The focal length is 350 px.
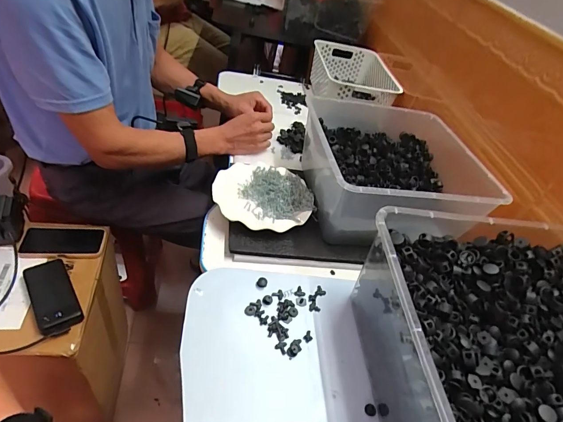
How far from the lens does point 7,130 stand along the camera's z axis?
122.3 centimetres

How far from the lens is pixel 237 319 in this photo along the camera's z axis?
42.1cm

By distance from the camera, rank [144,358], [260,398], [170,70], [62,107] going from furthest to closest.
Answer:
[144,358]
[170,70]
[62,107]
[260,398]

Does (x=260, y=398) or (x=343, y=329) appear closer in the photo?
(x=260, y=398)

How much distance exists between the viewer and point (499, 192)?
0.617 metres

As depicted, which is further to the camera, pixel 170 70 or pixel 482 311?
pixel 170 70

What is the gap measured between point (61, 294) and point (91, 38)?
0.450 metres

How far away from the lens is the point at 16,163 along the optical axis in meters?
1.204

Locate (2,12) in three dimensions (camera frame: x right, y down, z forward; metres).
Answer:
(-0.380, -0.269, 0.479)

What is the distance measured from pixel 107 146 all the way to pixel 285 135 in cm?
40.1

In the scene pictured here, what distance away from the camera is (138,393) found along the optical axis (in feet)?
3.091

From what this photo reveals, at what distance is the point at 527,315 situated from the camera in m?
0.403

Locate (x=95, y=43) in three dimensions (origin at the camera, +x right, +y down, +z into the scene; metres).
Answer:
(-0.302, -0.269, 0.575)

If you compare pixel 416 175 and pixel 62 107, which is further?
pixel 416 175

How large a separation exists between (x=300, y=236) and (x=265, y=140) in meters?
0.268

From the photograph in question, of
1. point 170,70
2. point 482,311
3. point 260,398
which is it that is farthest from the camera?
point 170,70

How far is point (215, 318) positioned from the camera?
41.5cm

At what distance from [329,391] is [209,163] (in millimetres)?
779

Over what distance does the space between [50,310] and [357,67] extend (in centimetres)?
109.3

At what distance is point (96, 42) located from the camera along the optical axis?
57.6cm

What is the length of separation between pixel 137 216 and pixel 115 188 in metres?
0.077

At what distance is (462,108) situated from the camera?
3.504ft

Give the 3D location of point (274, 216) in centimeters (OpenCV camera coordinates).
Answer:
(-1.3, 1.2, 63.1)
